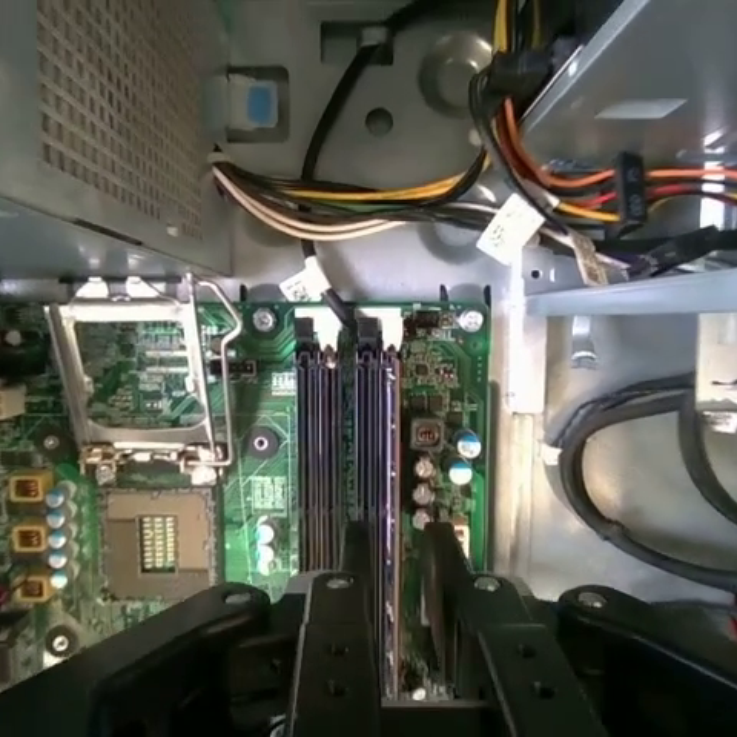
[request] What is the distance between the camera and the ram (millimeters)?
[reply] 200 millimeters
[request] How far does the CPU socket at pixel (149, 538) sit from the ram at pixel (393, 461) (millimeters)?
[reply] 92 millimeters
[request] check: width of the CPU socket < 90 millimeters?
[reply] yep
